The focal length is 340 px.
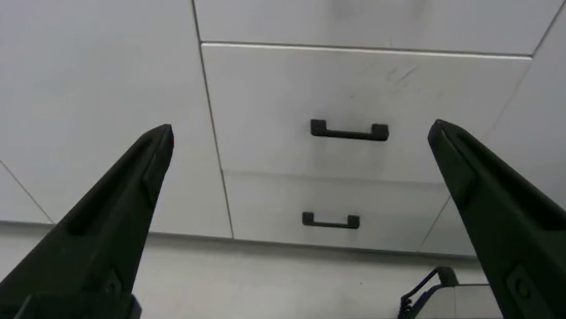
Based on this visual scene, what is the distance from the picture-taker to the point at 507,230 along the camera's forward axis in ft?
0.281

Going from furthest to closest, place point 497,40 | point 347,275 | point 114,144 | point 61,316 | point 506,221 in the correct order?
point 347,275 → point 114,144 → point 497,40 → point 506,221 → point 61,316

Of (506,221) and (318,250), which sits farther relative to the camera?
(318,250)

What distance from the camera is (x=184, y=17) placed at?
352 mm

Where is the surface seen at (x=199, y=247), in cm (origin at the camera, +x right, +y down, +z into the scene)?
(-18.8, 19.6, 74.4)

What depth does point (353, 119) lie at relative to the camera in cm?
43.6

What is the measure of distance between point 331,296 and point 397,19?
1.825 ft

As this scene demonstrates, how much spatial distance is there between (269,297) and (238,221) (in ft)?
0.620

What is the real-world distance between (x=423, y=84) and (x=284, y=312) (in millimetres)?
512

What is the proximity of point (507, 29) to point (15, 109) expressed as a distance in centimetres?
62.5

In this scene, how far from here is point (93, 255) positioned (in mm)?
72

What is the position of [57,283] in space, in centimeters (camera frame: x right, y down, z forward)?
(-4.5, 2.5, 6.6)

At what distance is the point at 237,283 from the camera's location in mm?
701

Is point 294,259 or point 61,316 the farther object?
point 294,259

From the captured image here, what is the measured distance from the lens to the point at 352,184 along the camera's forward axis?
52.8cm

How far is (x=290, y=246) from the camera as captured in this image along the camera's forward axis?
754mm

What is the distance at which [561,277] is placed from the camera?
0.228ft

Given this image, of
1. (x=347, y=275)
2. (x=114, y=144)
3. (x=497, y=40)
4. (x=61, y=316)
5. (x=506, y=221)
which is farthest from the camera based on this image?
(x=347, y=275)

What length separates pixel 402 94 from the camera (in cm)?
40.5

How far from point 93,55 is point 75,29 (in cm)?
3.3

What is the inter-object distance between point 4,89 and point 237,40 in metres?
0.333

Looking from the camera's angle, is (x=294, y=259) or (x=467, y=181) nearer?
(x=467, y=181)

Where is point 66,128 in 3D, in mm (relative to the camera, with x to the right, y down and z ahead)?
(-317, -45, 479)
